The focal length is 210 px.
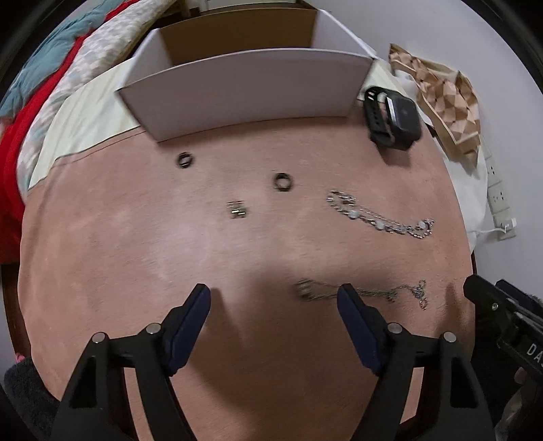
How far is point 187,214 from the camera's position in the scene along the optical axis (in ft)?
0.460

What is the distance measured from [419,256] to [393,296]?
0.136 ft

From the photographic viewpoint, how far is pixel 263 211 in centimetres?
14.2

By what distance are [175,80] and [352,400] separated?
0.259m

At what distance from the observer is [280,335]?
0.124 metres

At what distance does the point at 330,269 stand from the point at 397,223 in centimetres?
6.9

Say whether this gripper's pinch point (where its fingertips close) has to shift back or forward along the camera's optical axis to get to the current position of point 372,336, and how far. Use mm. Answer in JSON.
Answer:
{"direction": "back", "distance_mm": 67}

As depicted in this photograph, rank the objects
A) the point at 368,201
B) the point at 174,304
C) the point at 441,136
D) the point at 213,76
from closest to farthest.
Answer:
the point at 213,76
the point at 174,304
the point at 368,201
the point at 441,136

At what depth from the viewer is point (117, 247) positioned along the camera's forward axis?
0.434 feet

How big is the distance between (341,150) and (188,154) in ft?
0.409

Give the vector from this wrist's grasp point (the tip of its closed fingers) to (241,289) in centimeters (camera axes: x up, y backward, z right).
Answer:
(-0.4, 0.0, -2.0)

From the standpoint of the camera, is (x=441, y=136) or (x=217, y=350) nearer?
(x=217, y=350)

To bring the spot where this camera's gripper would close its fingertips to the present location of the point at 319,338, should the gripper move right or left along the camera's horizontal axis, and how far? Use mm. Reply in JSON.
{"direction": "right", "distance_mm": 31}

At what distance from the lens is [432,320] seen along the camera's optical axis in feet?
0.416

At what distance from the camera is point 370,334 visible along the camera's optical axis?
2.59 inches

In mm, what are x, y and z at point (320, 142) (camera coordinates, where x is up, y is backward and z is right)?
(72, -156, 39)

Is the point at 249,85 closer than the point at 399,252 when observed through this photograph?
Yes

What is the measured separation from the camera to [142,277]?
12.9 centimetres

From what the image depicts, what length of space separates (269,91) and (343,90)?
60mm

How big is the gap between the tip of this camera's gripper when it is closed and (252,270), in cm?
1.6

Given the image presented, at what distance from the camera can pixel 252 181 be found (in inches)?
5.78

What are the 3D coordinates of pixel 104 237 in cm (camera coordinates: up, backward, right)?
(-0.6, -13.3, -14.3)

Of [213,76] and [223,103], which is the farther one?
[223,103]

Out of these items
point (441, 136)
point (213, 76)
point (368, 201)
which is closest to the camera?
point (213, 76)

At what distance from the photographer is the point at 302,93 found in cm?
13.3

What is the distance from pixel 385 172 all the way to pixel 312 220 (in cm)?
8.1

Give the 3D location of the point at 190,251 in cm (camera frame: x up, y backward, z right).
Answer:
(-1.4, -13.4, -5.7)
